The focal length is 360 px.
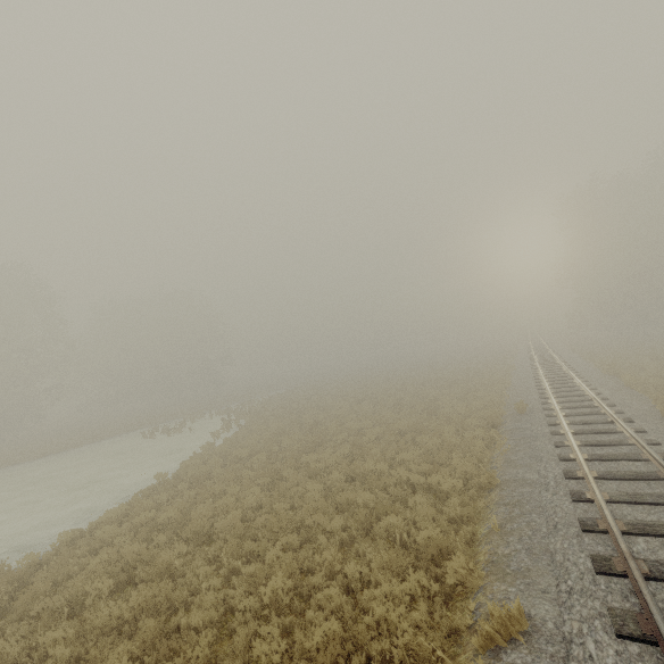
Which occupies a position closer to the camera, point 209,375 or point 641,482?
point 641,482

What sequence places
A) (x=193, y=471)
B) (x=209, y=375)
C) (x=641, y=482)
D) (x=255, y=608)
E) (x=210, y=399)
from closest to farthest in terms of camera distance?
(x=255, y=608) → (x=641, y=482) → (x=193, y=471) → (x=210, y=399) → (x=209, y=375)

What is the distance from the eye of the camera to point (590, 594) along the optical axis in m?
5.07

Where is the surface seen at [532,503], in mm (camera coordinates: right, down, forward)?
(4552, 3918, 8139)

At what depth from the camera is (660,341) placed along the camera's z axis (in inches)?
1317

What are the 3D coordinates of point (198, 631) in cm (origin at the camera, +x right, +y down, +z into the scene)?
(-242, 545, 638)

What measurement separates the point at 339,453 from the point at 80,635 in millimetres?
9578

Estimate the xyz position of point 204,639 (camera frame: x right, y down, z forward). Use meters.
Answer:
(-1.98, 4.77, 5.44)

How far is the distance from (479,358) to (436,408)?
26.8 metres

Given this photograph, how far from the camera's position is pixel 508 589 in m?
5.64

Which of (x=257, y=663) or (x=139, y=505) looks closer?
(x=257, y=663)

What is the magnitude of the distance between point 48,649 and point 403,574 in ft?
20.5

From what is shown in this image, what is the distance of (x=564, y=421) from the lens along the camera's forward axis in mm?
12587

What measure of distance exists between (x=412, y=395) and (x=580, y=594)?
20712mm

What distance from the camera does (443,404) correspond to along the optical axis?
2084 centimetres

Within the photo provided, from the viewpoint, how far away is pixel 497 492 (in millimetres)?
9131

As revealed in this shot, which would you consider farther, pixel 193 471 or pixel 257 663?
pixel 193 471

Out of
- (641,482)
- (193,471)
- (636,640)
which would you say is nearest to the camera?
(636,640)

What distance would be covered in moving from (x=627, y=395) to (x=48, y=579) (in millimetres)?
21721
